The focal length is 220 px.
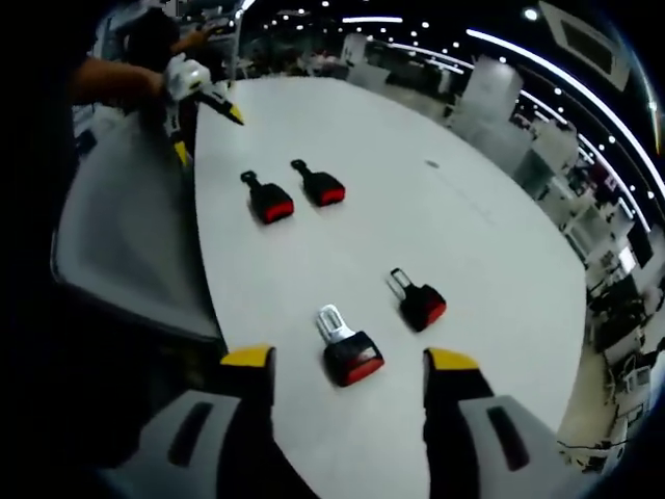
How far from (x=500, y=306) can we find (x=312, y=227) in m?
0.343

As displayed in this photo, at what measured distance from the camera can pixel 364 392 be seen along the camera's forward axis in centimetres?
19.6

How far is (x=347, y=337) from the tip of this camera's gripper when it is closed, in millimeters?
89

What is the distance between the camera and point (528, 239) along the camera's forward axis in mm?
462

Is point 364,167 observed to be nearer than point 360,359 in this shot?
No

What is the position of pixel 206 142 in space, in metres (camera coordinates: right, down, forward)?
(-0.354, -0.297, 0.449)

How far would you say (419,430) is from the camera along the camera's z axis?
0.563 feet

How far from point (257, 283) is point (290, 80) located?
64.15 inches

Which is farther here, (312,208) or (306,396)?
(312,208)

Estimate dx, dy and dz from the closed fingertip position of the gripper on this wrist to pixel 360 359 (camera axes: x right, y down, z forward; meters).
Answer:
(0.015, 0.038, 0.068)

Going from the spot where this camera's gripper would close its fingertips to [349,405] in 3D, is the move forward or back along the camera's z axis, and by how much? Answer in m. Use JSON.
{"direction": "forward", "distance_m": 0.059}

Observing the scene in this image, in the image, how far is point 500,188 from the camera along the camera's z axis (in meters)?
0.627

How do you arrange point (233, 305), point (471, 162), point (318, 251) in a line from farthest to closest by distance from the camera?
point (471, 162) → point (318, 251) → point (233, 305)

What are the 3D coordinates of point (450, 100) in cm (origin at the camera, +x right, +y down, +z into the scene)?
(209.1, -291.9, 299.7)

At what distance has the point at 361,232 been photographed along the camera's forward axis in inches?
13.19

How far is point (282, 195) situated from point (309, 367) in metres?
0.234

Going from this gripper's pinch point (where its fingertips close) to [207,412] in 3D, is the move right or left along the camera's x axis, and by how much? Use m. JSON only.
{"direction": "left", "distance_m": 0.048}

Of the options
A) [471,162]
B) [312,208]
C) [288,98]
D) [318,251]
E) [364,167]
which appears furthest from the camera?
[288,98]

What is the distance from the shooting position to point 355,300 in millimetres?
262

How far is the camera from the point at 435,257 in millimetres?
334

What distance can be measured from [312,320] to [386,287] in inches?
4.18

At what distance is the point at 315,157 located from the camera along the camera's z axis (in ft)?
1.502

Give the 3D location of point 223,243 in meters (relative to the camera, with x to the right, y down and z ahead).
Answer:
(-0.160, -0.015, 0.275)

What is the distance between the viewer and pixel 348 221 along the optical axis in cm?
34.4

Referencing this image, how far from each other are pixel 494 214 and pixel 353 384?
54.9 centimetres

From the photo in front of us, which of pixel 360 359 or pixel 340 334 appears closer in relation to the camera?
pixel 360 359

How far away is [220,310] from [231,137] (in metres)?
0.481
